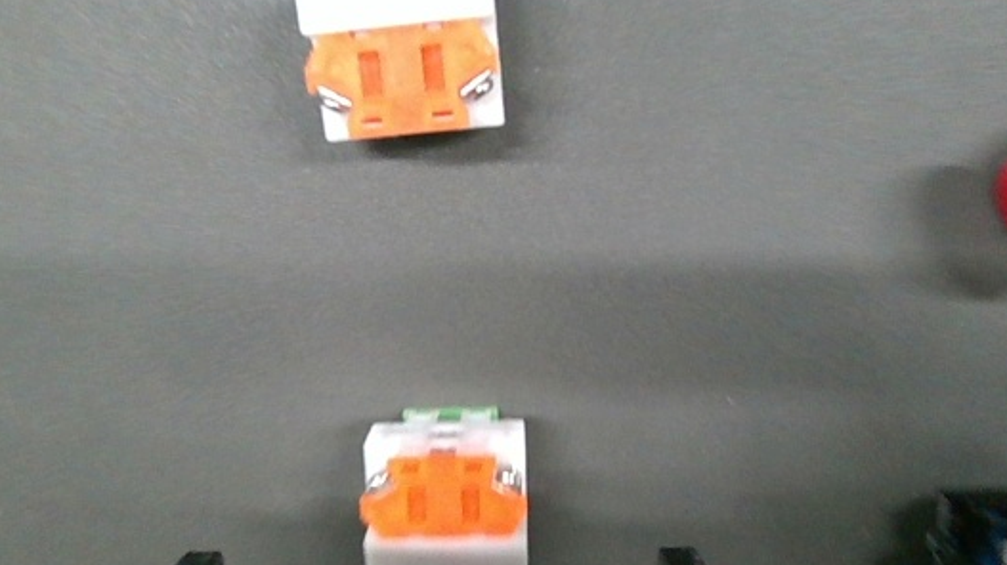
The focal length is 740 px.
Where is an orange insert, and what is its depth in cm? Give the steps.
Position in the image: (398, 81)
Edges: (309, 91), (498, 70)
Size in the image = √((498 - 309)² + (91 - 70)²) = 190 px
Physical size ≈ 3.7 cm
Distance = focal length × physical size / size in the image = 740 × 3.7 / 190 = 14.4 cm
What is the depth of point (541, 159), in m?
0.173
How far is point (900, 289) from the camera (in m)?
0.179
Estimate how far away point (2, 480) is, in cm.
19.7
